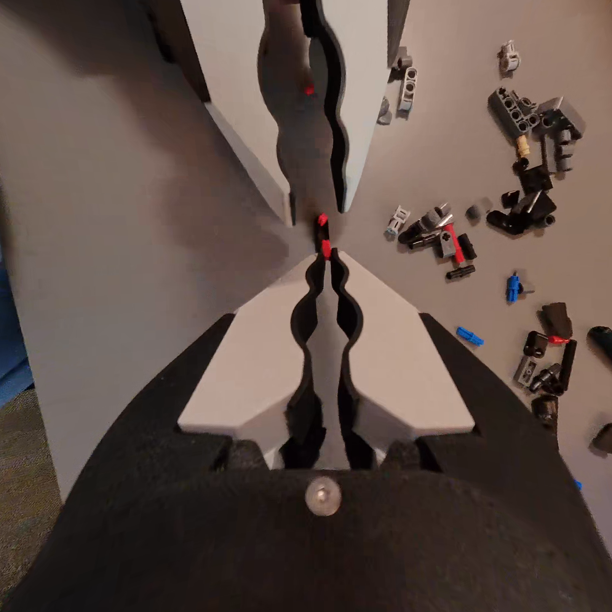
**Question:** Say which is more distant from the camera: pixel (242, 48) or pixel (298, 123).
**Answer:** pixel (298, 123)

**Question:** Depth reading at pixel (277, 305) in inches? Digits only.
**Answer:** 3.9

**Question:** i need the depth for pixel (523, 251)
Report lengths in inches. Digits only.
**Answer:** 7.0

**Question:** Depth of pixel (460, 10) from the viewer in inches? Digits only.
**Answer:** 6.7

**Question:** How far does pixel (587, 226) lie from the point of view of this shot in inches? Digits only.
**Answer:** 7.0

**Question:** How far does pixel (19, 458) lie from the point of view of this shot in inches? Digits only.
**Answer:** 46.4

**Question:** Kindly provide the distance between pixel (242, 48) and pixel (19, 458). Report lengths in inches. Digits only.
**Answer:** 61.6

